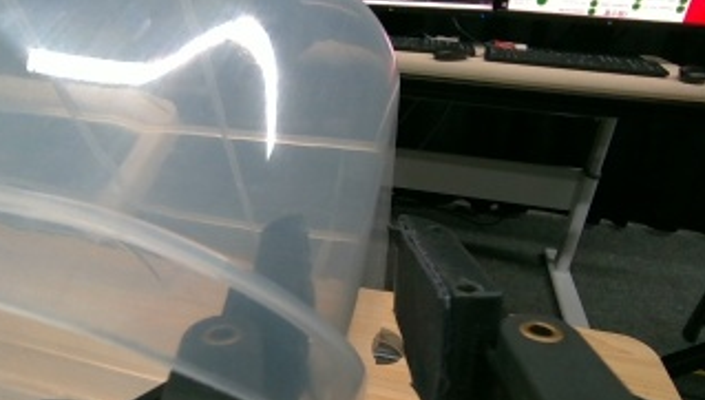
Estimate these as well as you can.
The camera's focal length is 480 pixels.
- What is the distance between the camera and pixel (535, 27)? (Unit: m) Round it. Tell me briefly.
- It's roughly 1.5 meters from the lens.
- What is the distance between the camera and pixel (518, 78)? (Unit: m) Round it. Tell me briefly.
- It's roughly 1.2 meters from the lens.
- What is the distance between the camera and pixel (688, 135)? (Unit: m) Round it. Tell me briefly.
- It's roughly 2.0 meters from the lens.
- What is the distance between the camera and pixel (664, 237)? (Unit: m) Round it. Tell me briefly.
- It's roughly 2.1 meters from the lens.
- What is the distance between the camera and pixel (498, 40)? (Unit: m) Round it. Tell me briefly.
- It's roughly 1.5 meters from the lens.
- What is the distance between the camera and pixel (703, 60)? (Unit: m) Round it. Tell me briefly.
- It's roughly 1.7 meters from the lens.
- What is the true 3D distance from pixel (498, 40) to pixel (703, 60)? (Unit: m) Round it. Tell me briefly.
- Roughly 0.7 meters.
